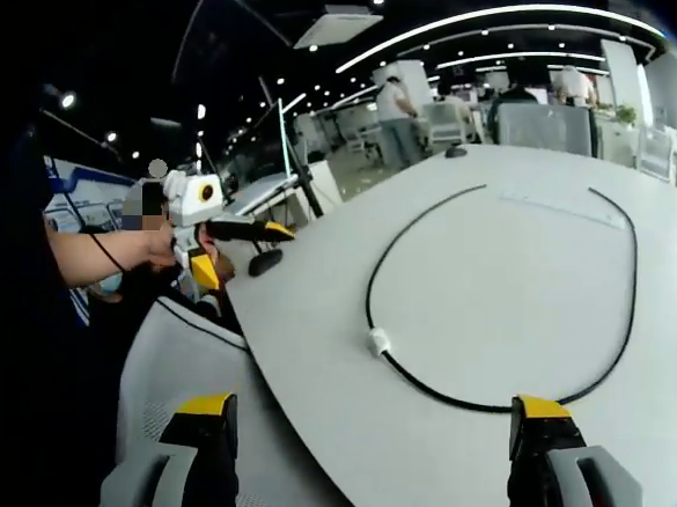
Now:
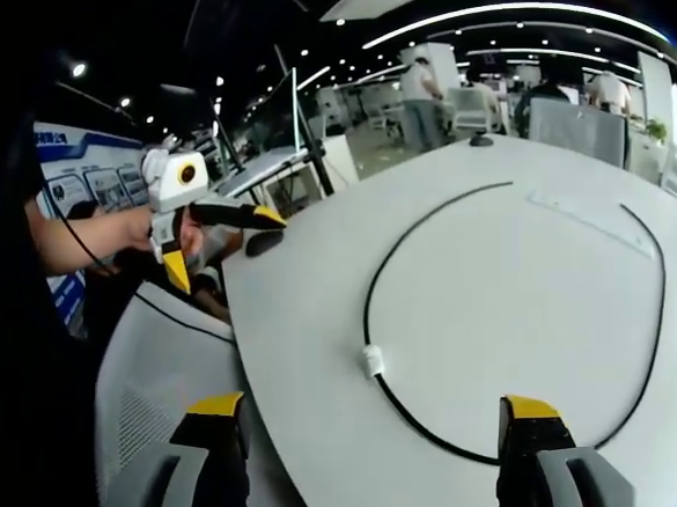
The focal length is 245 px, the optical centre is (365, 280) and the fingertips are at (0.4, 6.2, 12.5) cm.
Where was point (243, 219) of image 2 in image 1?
[256, 233]
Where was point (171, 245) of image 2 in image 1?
[197, 251]
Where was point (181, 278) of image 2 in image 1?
[210, 276]
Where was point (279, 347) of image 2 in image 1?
[291, 346]
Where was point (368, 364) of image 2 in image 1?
[374, 344]
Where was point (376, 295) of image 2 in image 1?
[375, 289]
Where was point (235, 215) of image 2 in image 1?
[248, 230]
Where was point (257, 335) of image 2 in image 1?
[270, 337]
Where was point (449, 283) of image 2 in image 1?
[437, 274]
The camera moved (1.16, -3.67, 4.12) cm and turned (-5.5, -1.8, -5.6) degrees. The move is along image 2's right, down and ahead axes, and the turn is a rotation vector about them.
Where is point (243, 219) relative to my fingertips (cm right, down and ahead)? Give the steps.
In image 1: (256, 233)
Lens distortion: too large to triangulate
Estimated depth ≈ 27.1 cm
Right of the camera ≈ -15.1 cm
Down from the camera ≈ -7.6 cm
Offset = (right, down, depth) - fingertips = (-15.1, -7.6, 27.1) - (0.4, 6.2, 12.5) = (-15.5, -13.8, 14.6) cm
Between the fingers? no
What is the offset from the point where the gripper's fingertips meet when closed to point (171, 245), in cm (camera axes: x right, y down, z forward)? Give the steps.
In image 1: (197, 251)
Lens distortion: too large to triangulate
Estimated depth ≈ 17.6 cm
Right of the camera ≈ -18.2 cm
Down from the camera ≈ -3.3 cm
Offset = (right, down, depth) - fingertips = (-18.2, -3.3, 17.6) - (0.4, 6.2, 12.5) = (-18.6, -9.5, 5.1) cm
Between the fingers? no
